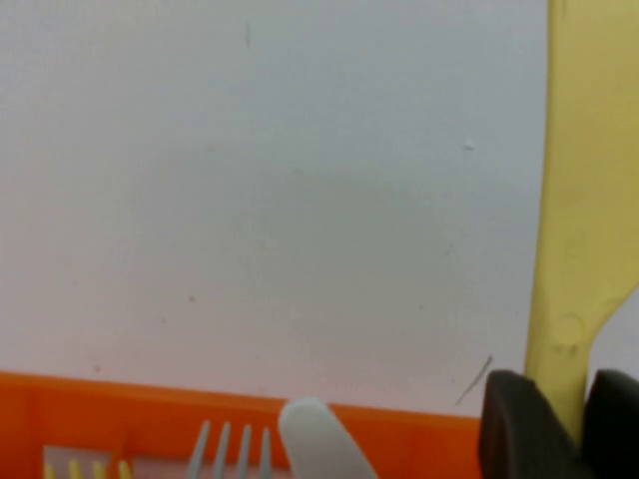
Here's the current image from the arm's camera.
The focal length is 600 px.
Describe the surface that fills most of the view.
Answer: It is a plain, pale grey-white surface with a few small dark marks.
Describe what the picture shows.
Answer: A dark gripper holds a flat yellow utensil that looks like a knife above a pale surface, beside an orange tray containing white and yellow utensils.
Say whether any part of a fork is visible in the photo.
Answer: Yes, fork tines are visible.
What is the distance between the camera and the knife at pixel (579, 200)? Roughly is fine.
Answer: 115 millimetres
